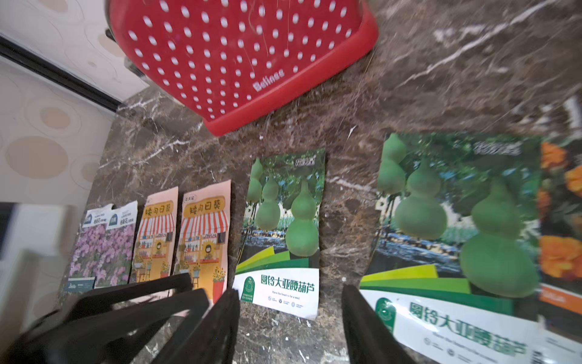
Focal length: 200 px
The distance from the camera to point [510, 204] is 6in.
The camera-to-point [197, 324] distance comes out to 6in.
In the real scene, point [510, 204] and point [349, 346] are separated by 7in, point to point.
